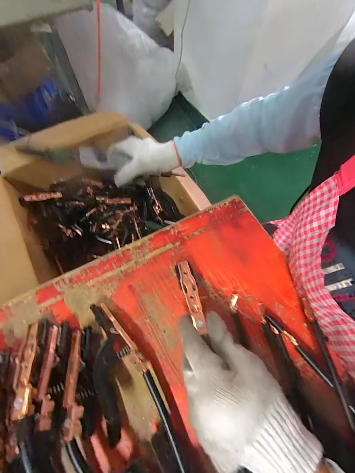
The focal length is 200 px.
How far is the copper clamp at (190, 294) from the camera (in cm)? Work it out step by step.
Opposite edges: (180, 261), (205, 337)
Actual size ≈ 9.7 cm
Size in the image = √((205 − 180)² + (337 − 261)²) = 80 px
Distance from the camera = focal length × actual size ÷ size in the image = 200 × 9.7 ÷ 80 = 24.2 cm
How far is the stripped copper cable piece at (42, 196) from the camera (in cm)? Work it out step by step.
Opposite edges: (23, 199), (61, 194)
Actual size ≈ 10.5 cm
Size in the image = √((61 − 23)² + (199 − 194)²) = 38 px
Distance from the camera = focal length × actual size ÷ size in the image = 200 × 10.5 ÷ 38 = 55.3 cm
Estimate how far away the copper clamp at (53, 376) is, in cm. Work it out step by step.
Opposite edges: (58, 324), (46, 430)
Actual size ≈ 11.7 cm
Size in the image = √((58 − 46)² + (430 − 324)²) = 107 px
Distance from the camera = focal length × actual size ÷ size in the image = 200 × 11.7 ÷ 107 = 21.9 cm
